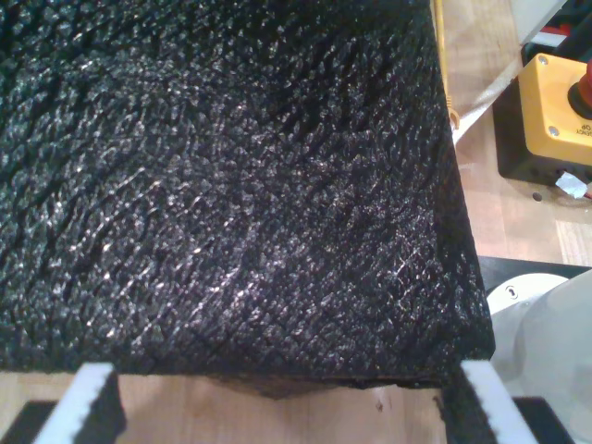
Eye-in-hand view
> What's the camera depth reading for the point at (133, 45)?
28.2 cm
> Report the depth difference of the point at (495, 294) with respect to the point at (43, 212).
12.7 cm
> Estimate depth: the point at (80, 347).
21.8 cm
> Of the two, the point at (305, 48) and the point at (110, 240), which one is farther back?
the point at (305, 48)
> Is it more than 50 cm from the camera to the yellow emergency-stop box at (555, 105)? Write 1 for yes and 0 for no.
0
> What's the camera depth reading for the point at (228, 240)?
24.4 cm
